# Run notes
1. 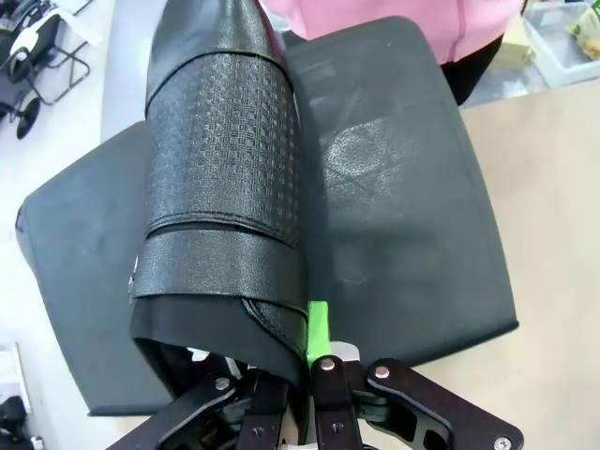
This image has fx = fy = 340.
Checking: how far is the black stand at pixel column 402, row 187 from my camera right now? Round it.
The black stand at pixel column 402, row 187 sits about 22 centimeters away.

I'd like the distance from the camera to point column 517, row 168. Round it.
29 centimeters or so.

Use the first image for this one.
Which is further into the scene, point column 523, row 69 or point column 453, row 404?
Point column 523, row 69, it's more distant.

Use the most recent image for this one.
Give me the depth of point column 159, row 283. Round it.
The camera is 10 centimeters from point column 159, row 283.

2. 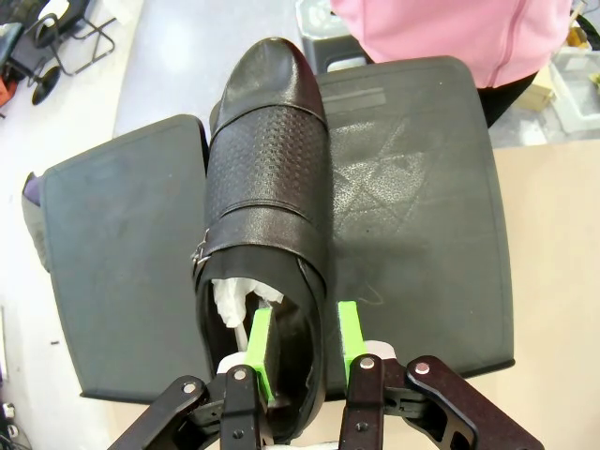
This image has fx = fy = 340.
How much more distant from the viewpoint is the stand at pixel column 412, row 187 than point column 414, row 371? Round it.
Roughly 14 centimeters farther from the camera.

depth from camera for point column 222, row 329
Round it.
I'd estimate 19 centimeters.

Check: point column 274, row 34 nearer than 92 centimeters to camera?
Nope.

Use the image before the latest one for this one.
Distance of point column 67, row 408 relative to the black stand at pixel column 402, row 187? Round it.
Roughly 217 centimeters.

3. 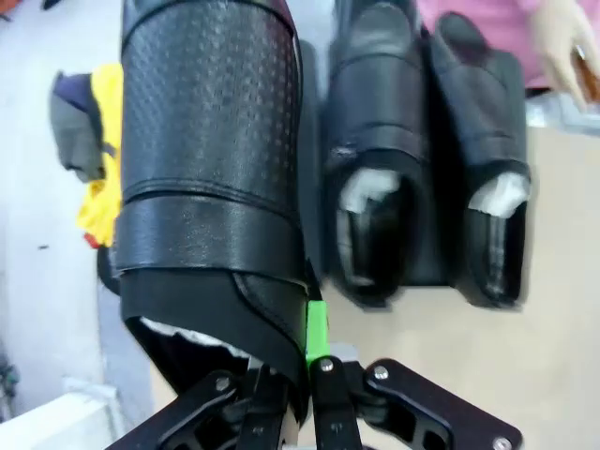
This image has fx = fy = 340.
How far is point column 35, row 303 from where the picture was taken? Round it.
The camera is 144 centimeters from point column 35, row 303.

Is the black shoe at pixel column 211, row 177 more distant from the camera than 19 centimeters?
Nope.

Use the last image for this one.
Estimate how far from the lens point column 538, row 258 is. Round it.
That's 37 centimeters.

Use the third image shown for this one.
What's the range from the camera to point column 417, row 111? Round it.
Somewhere near 24 centimeters.

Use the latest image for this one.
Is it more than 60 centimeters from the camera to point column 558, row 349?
Nope.

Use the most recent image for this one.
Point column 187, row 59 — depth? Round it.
That's 9 centimeters.

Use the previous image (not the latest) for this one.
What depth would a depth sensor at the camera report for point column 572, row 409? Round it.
Maybe 25 centimeters.

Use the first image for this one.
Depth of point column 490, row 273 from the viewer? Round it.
Approximately 22 centimeters.

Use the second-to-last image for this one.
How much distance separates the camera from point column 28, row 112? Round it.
Its depth is about 193 centimeters.

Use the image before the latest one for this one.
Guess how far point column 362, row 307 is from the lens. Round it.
That's 25 centimeters.

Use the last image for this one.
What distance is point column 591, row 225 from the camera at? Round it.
About 37 centimeters from the camera.

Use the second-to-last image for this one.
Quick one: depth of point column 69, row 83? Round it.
185 centimeters, roughly.

